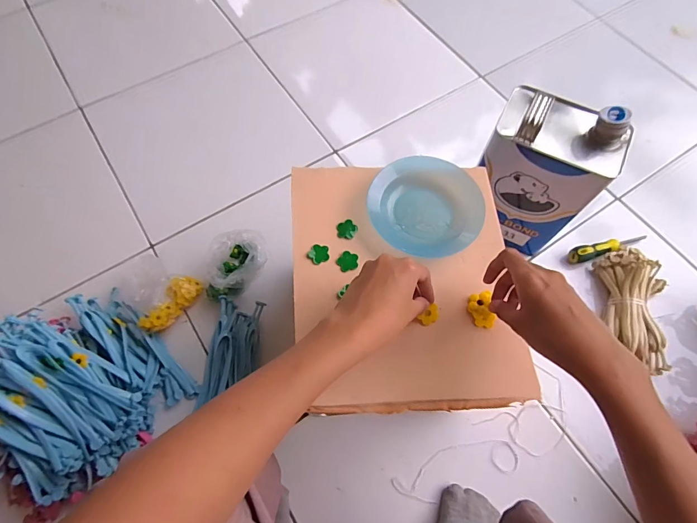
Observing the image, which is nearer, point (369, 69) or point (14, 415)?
point (14, 415)

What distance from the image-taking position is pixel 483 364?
1.287 feet

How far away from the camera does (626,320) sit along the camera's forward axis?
24.26 inches

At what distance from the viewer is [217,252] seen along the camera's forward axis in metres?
0.620

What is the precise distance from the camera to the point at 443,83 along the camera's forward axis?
1.042 meters

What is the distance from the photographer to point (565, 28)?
94.7cm

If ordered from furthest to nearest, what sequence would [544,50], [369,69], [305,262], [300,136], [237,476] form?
[300,136]
[369,69]
[544,50]
[305,262]
[237,476]

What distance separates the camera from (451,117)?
3.062 ft

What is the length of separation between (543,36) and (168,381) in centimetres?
109.6

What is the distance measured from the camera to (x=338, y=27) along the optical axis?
40.00 inches

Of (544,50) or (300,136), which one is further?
(300,136)

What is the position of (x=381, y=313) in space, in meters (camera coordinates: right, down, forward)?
(0.027, 0.042, 0.316)

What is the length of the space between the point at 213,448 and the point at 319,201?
0.297 metres

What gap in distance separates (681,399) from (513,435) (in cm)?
35.5

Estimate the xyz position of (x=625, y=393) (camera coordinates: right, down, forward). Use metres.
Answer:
(0.182, 0.087, 0.257)

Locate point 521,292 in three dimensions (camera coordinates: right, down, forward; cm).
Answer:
(14.3, 2.6, 32.2)

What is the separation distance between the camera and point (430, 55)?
3.372 ft

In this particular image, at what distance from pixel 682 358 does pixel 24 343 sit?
3.418 ft

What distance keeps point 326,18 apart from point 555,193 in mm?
772

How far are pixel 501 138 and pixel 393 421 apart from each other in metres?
0.433

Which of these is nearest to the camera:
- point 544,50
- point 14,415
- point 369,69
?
point 14,415

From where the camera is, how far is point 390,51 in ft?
3.425

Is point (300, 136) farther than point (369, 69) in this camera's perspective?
Yes
